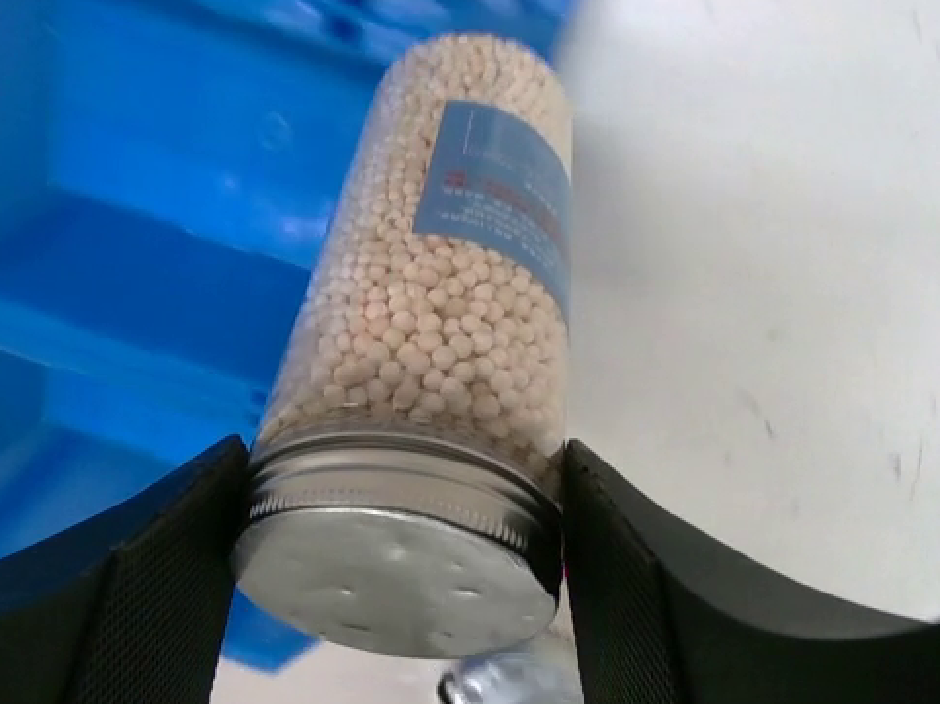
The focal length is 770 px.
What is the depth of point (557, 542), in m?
0.13
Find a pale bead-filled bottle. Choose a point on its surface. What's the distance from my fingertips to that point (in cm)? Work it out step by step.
Where the fingertips would meet: pixel (403, 455), depth: about 14.9 cm
Pale bead-filled bottle: pixel (403, 534), depth: about 11.5 cm
Forward = object depth - fingertip depth = 11.5 - 14.9 = -3.4 cm
Right of the fingertips: about 0.1 cm
Down from the fingertips: about 0.8 cm
Distance = sqrt(forward^2 + right^2 + down^2) = sqrt((-3.4)^2 + 0.1^2 + 0.8^2) = 3.5 cm
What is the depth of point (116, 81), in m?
0.36
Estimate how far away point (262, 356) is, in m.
0.31
